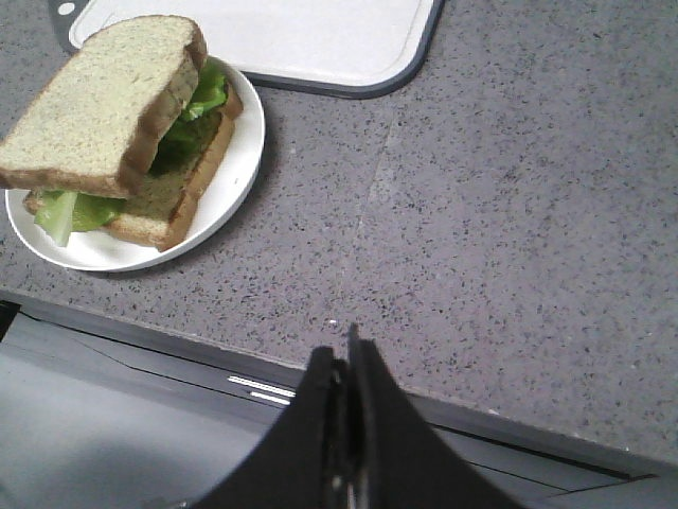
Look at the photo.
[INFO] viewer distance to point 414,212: 32.5 cm
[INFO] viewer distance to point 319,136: 36.5 cm
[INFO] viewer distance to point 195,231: 33.5 cm
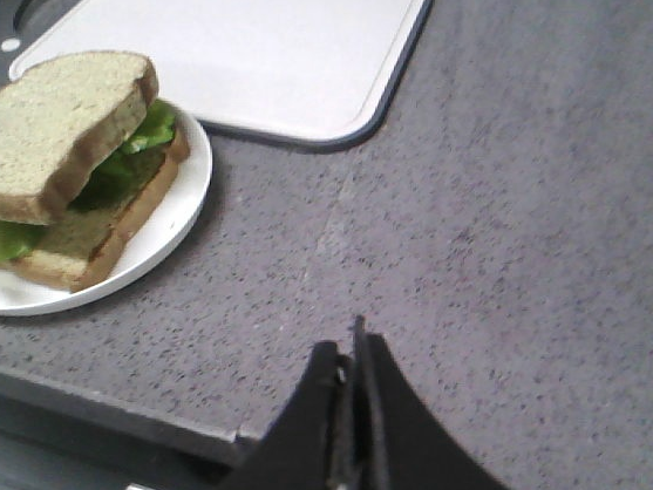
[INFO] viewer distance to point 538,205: 35.8 cm
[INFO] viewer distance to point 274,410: 28.5 cm
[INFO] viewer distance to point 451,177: 37.8 cm
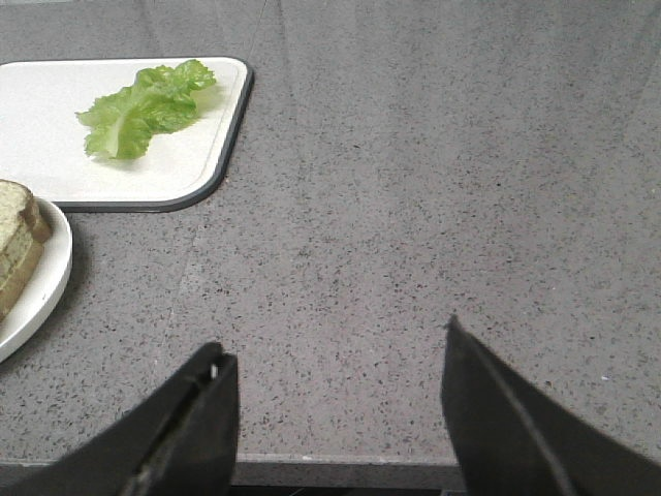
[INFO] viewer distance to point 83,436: 28.4 cm
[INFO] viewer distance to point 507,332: 31.4 cm
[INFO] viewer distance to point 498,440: 8.2 cm
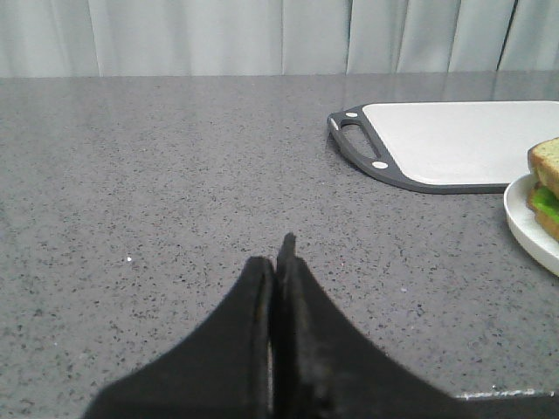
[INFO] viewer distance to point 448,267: 30.5 cm
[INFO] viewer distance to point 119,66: 73.1 cm
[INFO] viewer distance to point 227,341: 7.5 cm
